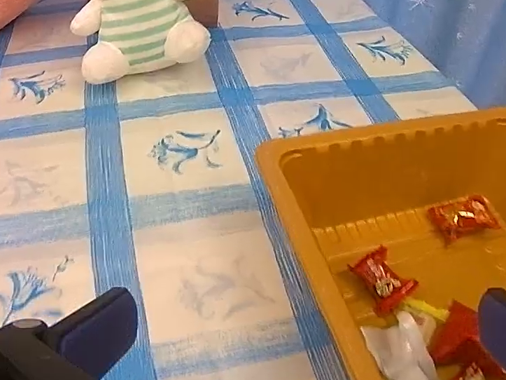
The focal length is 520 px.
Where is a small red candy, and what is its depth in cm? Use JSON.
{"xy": [390, 290], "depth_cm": 31.0}
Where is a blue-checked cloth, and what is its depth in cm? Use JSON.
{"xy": [5, 188], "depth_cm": 33.8}
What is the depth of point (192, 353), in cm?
27.9
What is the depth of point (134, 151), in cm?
38.5
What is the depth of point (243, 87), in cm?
46.3
